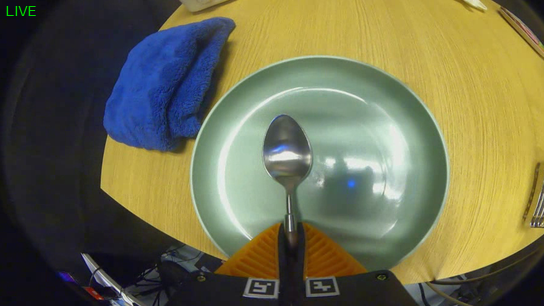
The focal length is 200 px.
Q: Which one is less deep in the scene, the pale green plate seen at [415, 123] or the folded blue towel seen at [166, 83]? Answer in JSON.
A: {"result": "pale green plate"}
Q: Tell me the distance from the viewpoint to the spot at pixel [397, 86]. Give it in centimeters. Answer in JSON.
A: {"result_cm": 12.3}
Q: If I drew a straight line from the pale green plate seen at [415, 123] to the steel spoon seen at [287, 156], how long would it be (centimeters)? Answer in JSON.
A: {"result_cm": 10.5}
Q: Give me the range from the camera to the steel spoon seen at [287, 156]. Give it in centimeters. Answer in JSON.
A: {"result_cm": 15.0}
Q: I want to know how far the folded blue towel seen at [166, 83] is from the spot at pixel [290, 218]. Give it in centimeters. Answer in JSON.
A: {"result_cm": 17.0}
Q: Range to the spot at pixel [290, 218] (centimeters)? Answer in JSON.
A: {"result_cm": 13.5}
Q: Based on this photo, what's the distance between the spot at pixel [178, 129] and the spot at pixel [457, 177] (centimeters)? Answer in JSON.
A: {"result_cm": 26.1}
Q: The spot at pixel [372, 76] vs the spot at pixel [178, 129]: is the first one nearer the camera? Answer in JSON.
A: {"result": true}
